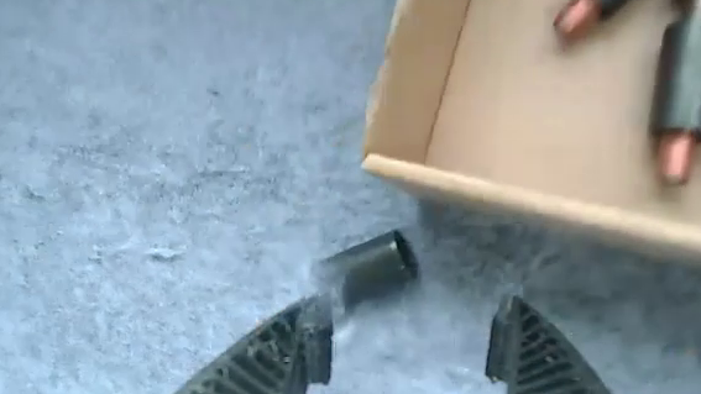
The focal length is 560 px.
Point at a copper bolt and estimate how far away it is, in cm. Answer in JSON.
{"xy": [676, 147], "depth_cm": 16.4}
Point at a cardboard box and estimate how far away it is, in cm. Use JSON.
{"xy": [486, 117], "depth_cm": 19.7}
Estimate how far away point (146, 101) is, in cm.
26.0
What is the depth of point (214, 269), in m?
0.232
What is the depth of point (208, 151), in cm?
24.3
